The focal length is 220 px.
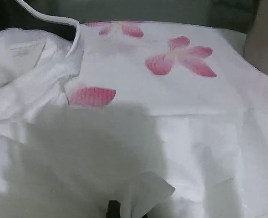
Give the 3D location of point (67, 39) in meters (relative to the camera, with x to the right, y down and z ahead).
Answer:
(-0.075, -0.084, 0.240)

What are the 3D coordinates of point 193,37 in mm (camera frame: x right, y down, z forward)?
(85, -107, 302)

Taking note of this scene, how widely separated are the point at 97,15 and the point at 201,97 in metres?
0.385

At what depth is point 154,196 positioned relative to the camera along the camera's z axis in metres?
0.118

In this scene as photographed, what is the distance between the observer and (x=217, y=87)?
21.3 cm

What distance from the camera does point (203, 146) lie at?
0.514ft

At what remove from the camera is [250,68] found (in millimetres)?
252

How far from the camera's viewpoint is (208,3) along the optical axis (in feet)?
1.837

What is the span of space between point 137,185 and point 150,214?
20 mm

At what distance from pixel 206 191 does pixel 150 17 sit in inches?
19.31

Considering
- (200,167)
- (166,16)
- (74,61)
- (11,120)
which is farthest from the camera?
(166,16)

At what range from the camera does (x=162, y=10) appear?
53.0 centimetres

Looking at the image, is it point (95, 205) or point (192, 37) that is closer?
point (95, 205)

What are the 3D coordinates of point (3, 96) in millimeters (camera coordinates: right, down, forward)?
(-123, -17, 183)

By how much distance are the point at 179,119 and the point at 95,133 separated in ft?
0.222

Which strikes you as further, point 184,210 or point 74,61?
point 74,61

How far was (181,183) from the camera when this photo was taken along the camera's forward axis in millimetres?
131

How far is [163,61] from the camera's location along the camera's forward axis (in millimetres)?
245

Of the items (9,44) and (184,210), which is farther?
(9,44)

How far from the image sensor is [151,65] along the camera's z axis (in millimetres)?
239

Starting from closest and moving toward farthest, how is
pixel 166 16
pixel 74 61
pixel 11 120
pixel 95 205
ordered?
pixel 95 205
pixel 11 120
pixel 74 61
pixel 166 16

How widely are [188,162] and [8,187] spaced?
0.124 metres

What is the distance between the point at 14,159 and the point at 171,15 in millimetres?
527
